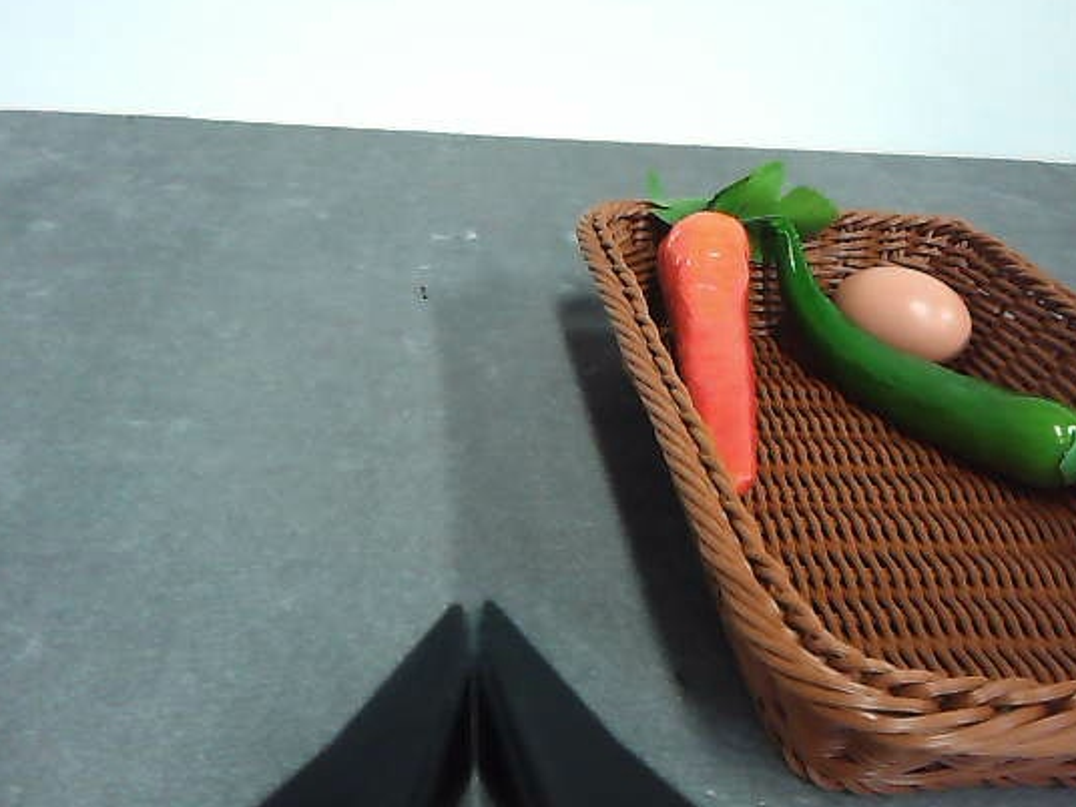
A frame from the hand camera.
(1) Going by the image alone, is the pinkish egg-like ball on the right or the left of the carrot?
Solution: Right.
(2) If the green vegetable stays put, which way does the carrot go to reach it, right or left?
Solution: Right.
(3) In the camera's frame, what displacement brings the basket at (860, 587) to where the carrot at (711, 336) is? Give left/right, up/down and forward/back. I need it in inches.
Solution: Left by 1.3 inches, up by 3.4 inches, forward by 2.2 inches.
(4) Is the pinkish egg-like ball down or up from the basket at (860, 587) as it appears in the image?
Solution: Up.
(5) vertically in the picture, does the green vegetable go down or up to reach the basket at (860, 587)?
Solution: Down.
